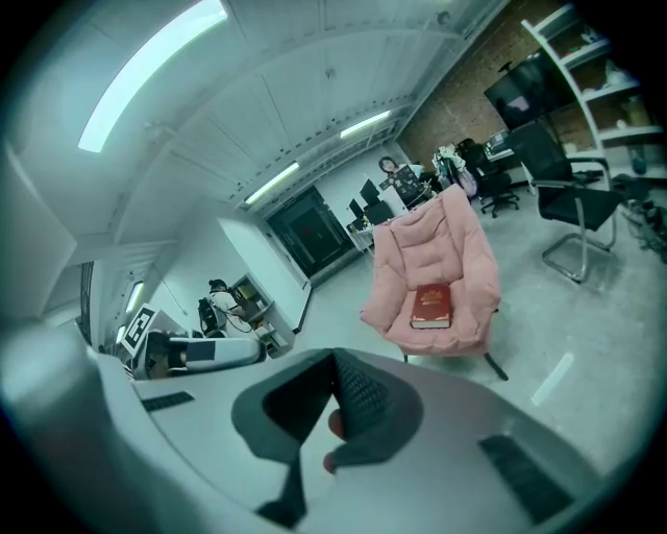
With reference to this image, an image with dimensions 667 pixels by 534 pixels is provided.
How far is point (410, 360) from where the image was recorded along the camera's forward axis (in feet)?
2.88

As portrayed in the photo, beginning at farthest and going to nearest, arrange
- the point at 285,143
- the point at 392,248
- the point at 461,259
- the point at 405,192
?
the point at 285,143, the point at 405,192, the point at 392,248, the point at 461,259

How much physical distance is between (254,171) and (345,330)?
2934mm

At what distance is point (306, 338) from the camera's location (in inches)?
81.07

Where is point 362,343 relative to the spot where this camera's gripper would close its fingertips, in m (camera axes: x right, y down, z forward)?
(0.263, 0.659, 1.281)

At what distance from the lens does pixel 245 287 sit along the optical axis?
212.4 centimetres

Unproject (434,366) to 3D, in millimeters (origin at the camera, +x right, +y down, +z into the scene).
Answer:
(578, 575, 740)

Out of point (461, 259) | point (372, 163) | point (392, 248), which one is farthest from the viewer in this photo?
point (372, 163)

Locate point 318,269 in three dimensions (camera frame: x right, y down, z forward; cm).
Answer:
(-46.3, 4.3, 436.5)

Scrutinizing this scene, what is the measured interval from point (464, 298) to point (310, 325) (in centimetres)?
218.0

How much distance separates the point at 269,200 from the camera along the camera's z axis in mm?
3469

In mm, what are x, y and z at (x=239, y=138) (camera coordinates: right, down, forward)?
(-1218, -1654, 1476)

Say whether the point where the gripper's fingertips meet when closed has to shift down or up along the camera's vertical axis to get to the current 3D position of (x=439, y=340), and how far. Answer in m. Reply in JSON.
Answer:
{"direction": "down", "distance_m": 0.223}

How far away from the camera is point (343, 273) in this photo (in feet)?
13.08

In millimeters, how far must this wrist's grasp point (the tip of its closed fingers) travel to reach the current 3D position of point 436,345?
610

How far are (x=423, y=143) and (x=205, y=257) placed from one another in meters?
5.05

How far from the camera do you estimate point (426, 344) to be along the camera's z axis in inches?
20.98

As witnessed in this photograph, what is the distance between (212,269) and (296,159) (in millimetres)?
2399

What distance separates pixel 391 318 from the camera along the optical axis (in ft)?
2.28

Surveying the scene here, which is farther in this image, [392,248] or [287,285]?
[287,285]

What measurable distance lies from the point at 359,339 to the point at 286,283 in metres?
2.01

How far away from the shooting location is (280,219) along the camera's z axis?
13.710 ft

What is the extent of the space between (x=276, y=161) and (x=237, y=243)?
166.7cm

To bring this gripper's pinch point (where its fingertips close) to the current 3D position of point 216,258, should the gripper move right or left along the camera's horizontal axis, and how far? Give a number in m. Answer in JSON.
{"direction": "left", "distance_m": 1.796}

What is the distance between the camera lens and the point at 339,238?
4264 mm

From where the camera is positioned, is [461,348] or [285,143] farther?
[285,143]

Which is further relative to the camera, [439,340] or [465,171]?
[465,171]
